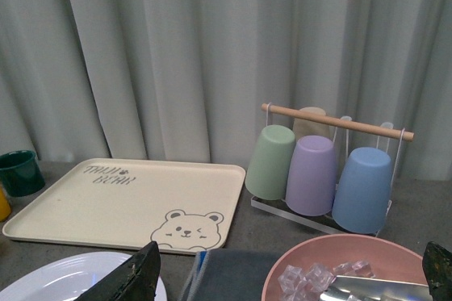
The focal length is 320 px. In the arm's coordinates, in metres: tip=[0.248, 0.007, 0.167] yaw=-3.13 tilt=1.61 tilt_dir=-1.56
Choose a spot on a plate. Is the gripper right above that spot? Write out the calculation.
Plate: at (45, 290)
Spot straight below the gripper: below the picture
Error right in the picture ≈ -0.292 m
Error up in the picture ≈ 0.216 m
Picture right, in the arm's axes = (cos(yaw), sin(yaw)) = (cos(-3.13), sin(-3.13)) = (-1.000, -0.012)
Picture up, in the arm's axes = (-sin(yaw), cos(yaw)) = (0.012, -1.000)
Move = error right × picture right + error up × picture up = -0.292 × (-1.000, -0.012) + 0.216 × (0.012, -1.000) = (0.295, -0.212) m
Target = tip + move = (0.248, 0.007) + (0.295, -0.212) = (0.543, -0.205) m
Length of the move = √(0.295² + (-0.212)²) = 0.363 m
Lined up (within 0.02 m)? 0.363 ≥ 0.02, so no
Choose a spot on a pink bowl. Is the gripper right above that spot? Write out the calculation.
Pink bowl: at (393, 262)
Spot straight below the gripper: below the picture
Error right in the picture ≈ 0.142 m
Error up in the picture ≈ 0.206 m
Picture right, in the arm's axes = (cos(yaw), sin(yaw)) = (cos(-3.13), sin(-3.13)) = (-1.000, -0.012)
Picture up, in the arm's axes = (-sin(yaw), cos(yaw)) = (0.012, -1.000)
Move = error right × picture right + error up × picture up = 0.142 × (-1.000, -0.012) + 0.206 × (0.012, -1.000) = (-0.140, -0.208) m
Target = tip + move = (0.248, 0.007) + (-0.140, -0.208) = (0.108, -0.201) m
Length of the move = √((-0.140)² + (-0.208)²) = 0.251 m
Lined up (within 0.02 m)? 0.251 ≥ 0.02, so no
